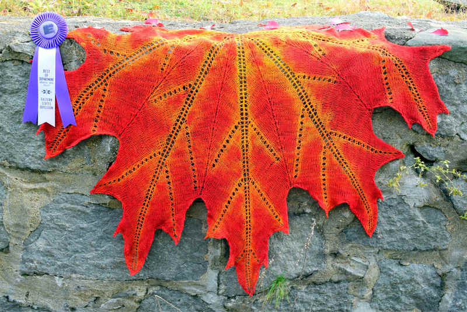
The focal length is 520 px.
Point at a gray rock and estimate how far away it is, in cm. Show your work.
Pixel: (101, 252)
Endpoints: (29, 236), (202, 257)
Apparent size = sqrt((202 - 29)**2 + (257 - 236)**2) = 174 px
Physical size ~ 55.4 cm
Depth = focal length * physical size / apparent size = 520 * 55.4 / 174 = 165.6 cm
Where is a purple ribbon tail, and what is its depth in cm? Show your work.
Pixel: (62, 93)
Endpoints: (55, 48), (68, 125)
Apparent size = sqrt((68 - 55)**2 + (125 - 48)**2) = 78 px
Physical size ~ 23.3 cm
Depth = focal length * physical size / apparent size = 520 * 23.3 / 78 = 155.3 cm
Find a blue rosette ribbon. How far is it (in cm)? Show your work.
Pixel: (48, 73)
Endpoints: (47, 11), (48, 122)
Apparent size = sqrt((48 - 47)**2 + (122 - 11)**2) = 111 px
Physical size ~ 33.1 cm
Depth = focal length * physical size / apparent size = 520 * 33.1 / 111 = 155.1 cm
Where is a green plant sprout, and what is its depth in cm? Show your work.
Pixel: (278, 291)
Endpoints: (269, 303), (285, 277)
Apparent size = sqrt((285 - 269)**2 + (303 - 277)**2) = 31 px
Physical size ~ 9.7 cm
Depth = focal length * physical size / apparent size = 520 * 9.7 / 31 = 162.7 cm
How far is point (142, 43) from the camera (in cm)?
156.3
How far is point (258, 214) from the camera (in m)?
1.594
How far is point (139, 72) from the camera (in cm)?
154.9
